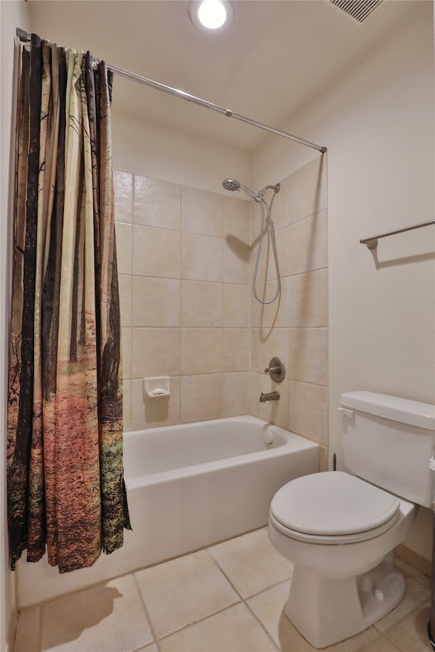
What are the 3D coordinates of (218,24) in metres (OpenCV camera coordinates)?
(0.00, -1.33, 1.42)

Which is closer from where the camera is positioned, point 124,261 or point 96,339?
point 96,339

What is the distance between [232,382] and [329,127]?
173cm

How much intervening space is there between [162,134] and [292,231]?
109 cm

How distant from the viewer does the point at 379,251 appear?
5.01 feet

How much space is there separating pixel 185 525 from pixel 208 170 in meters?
2.21

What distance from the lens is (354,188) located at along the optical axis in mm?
1661

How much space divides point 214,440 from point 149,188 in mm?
1757

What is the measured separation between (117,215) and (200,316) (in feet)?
2.77

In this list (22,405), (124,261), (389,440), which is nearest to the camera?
(22,405)

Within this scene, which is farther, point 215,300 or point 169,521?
point 215,300

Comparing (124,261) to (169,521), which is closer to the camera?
(169,521)

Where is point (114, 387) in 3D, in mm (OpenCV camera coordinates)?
(-383, 229, 1202)

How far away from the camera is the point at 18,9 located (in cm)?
119

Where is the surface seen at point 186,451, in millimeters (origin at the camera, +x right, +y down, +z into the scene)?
(-206, 835, 2154)

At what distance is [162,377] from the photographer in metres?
2.14

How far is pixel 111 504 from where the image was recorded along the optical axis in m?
1.18

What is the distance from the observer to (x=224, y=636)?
1122 mm

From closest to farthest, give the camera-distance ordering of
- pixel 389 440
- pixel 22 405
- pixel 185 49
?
pixel 22 405, pixel 389 440, pixel 185 49

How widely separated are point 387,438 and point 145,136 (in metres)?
2.20

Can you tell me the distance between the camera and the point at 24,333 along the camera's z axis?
1094mm

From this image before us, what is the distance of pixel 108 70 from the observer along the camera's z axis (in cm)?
127

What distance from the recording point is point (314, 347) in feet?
6.19
